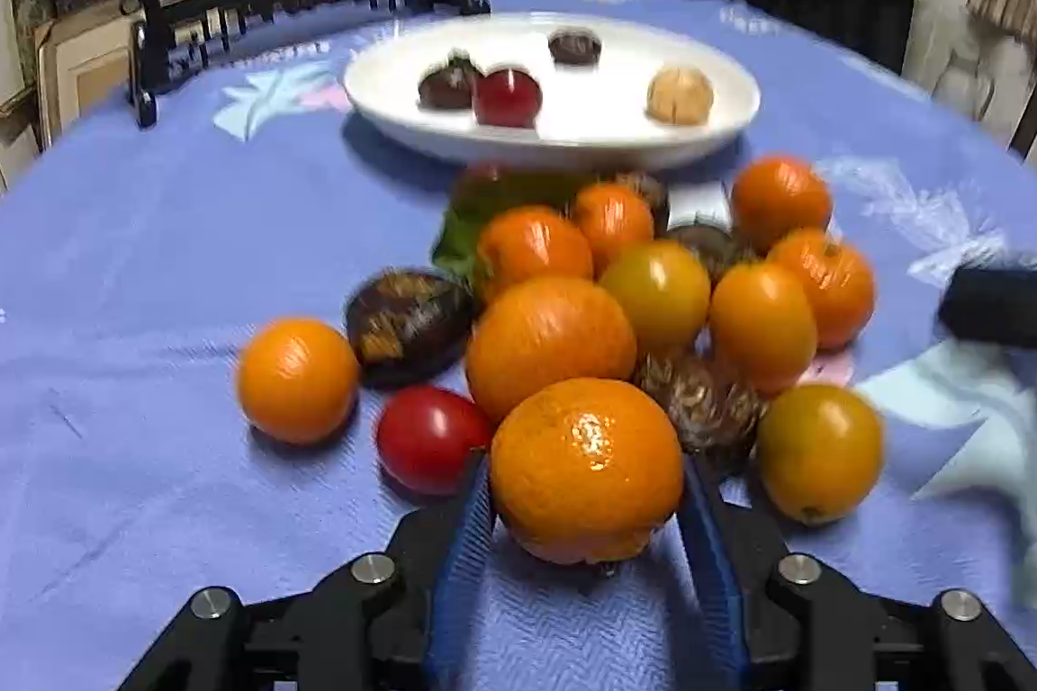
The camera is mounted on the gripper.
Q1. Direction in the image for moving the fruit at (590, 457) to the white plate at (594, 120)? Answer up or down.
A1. up

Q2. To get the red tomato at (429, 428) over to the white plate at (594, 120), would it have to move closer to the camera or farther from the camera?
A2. farther

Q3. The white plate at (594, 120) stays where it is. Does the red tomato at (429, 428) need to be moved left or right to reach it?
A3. right

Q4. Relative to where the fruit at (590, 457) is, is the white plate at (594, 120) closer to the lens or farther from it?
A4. farther

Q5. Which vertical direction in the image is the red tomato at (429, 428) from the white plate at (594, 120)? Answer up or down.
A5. down

